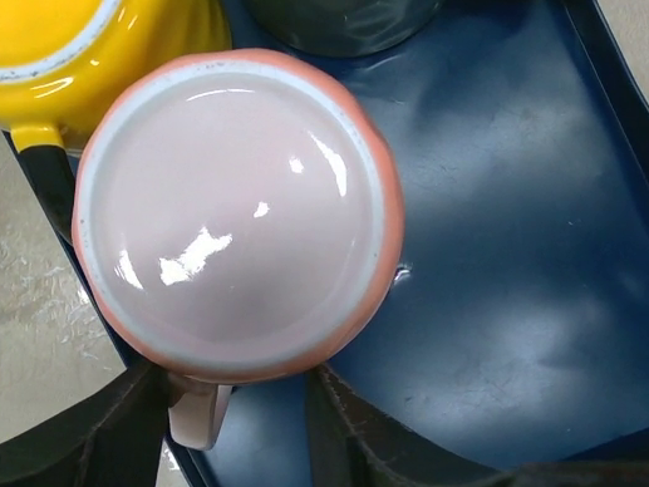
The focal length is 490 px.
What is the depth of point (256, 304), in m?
0.112
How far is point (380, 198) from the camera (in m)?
0.109
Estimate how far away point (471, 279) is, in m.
0.193
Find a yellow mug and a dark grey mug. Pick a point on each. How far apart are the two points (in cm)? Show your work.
Yellow mug: at (35, 55), depth ≈ 11.6 cm
Dark grey mug: at (337, 18), depth ≈ 15.5 cm
Offset in the image plane ≈ 8.4 cm
Depth offset = 15.5 − 11.6 = 3.9 cm
Total distance = √(offset in the image plane² + depth offset²) = √(8.4² + 3.9²) = 9.3 cm
